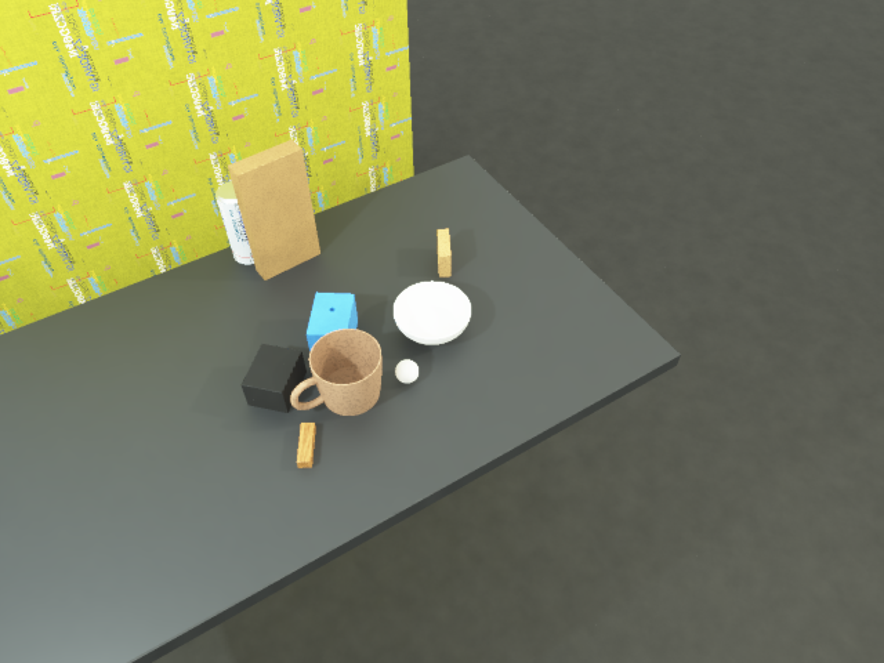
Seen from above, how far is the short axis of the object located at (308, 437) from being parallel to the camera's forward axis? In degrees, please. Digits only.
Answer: 88
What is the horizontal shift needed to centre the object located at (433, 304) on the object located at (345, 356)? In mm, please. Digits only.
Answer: 163
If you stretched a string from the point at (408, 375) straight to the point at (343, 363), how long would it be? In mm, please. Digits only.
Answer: 98
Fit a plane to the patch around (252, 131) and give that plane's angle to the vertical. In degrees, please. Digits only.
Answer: 0
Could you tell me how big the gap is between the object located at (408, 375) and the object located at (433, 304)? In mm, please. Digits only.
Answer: 32
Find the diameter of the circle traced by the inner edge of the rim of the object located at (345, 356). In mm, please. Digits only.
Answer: 91
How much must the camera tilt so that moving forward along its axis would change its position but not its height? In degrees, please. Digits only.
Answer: 50
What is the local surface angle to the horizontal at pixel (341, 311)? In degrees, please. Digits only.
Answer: 0
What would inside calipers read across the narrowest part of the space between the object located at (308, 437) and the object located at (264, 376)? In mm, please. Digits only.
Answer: 33
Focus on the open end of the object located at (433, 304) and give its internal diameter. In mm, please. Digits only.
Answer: 108
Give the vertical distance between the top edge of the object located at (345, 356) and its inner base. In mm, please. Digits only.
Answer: 74
